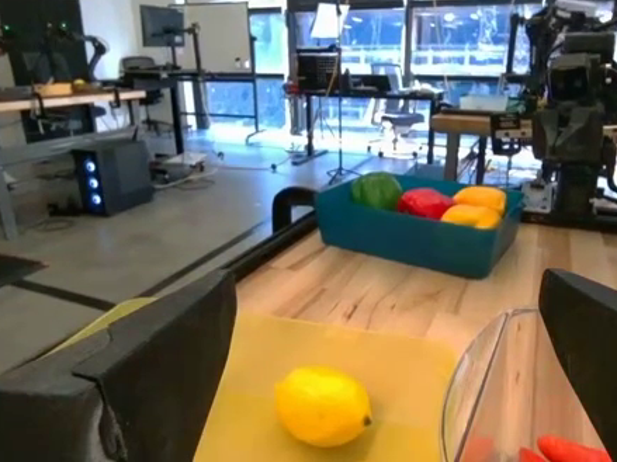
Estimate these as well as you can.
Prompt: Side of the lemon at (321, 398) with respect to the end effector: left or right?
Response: left

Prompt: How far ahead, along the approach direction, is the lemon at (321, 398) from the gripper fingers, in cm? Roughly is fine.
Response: 13

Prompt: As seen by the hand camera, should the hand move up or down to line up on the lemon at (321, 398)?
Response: down

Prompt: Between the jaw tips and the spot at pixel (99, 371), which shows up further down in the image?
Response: the spot at pixel (99, 371)

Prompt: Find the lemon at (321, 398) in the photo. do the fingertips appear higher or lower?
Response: higher

